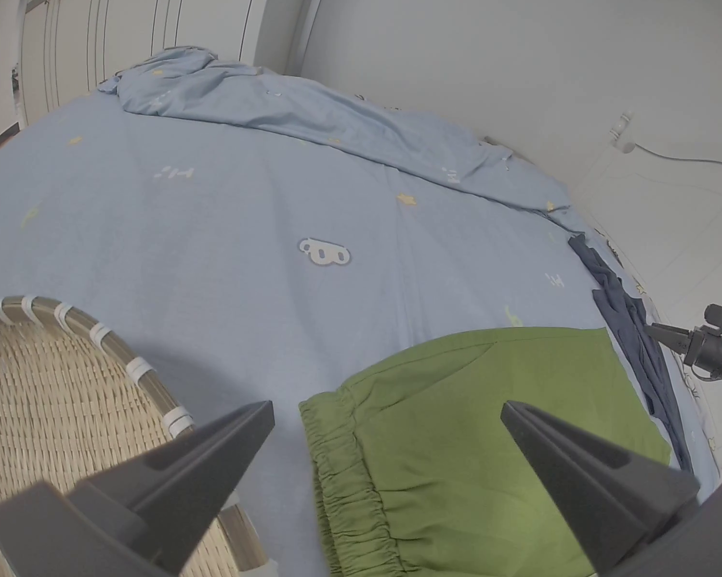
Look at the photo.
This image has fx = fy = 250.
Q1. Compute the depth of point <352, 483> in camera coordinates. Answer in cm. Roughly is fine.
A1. 11 centimeters

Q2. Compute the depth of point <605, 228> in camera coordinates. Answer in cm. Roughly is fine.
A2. 76 centimeters

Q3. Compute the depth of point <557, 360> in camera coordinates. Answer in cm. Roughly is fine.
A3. 22 centimeters

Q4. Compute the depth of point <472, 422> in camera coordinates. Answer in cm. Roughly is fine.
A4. 16 centimeters

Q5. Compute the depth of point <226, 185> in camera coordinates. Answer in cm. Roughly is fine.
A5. 27 centimeters

